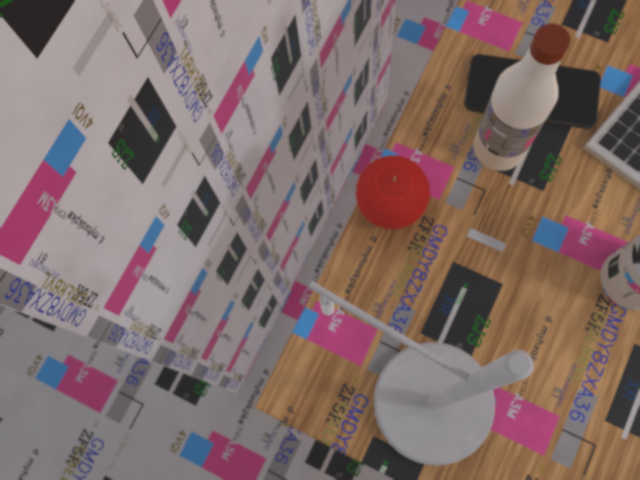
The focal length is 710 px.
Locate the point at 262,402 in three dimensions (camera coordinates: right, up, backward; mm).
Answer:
(-61, -174, -758)

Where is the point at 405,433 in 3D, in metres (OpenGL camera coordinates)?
(0.088, -0.199, -0.729)

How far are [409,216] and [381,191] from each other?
0.041 meters

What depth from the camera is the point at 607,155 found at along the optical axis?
0.799 meters

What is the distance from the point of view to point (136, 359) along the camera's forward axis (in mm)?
1588

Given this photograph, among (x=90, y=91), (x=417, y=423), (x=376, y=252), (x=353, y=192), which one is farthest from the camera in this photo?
(x=353, y=192)

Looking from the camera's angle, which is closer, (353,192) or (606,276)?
(606,276)

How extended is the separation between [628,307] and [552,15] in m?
0.366

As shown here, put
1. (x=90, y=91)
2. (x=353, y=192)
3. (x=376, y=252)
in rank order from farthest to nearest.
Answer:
(x=353, y=192) > (x=376, y=252) > (x=90, y=91)

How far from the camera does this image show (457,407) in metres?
0.734

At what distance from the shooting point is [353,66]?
1237 millimetres

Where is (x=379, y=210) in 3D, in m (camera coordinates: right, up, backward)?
(0.063, 0.031, -0.746)

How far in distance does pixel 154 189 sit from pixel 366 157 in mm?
1056

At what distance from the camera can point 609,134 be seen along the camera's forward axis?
2.634ft

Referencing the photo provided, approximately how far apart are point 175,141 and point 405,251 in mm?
283

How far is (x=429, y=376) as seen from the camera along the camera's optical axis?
0.744 m

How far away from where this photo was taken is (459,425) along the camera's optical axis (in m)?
0.729

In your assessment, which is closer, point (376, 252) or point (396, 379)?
point (396, 379)

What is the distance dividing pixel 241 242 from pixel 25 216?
56.2cm

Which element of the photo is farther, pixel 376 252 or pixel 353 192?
pixel 353 192

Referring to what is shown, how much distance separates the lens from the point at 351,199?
65.54 inches

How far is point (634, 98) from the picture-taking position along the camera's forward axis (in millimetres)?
816

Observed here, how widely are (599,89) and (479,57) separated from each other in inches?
5.65
